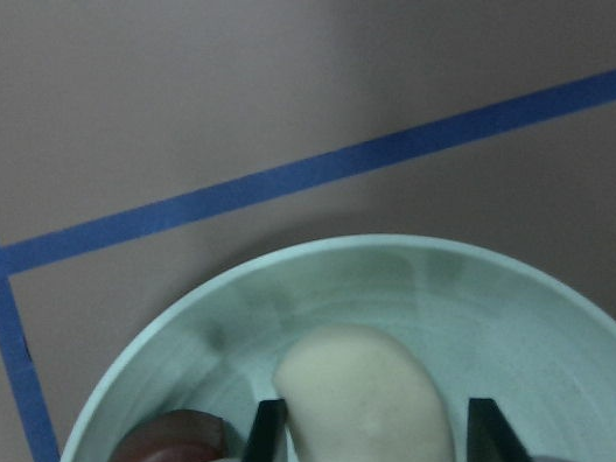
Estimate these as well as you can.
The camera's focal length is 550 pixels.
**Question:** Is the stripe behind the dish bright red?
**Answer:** No, it's dark blue.

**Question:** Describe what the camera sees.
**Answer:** A pale green, rounded dish holds a smooth cream-coloured item, with a dark reddish-brown object at its lower left. Dark gripper fingertips reach in from the bottom on either side of the cream item. Behind the dish is a plain surface crossed by a coloured line.

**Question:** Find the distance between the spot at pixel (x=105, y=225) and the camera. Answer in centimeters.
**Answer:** about 19.0 cm

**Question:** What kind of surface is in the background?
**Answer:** A plain grey-brown, flat surface.

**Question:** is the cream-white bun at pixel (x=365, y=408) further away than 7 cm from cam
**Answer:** yep

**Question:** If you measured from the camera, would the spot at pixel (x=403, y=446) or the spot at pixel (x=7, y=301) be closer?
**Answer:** the spot at pixel (x=403, y=446)

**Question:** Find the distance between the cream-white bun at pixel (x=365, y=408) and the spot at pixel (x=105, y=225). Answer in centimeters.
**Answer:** about 10.6 cm

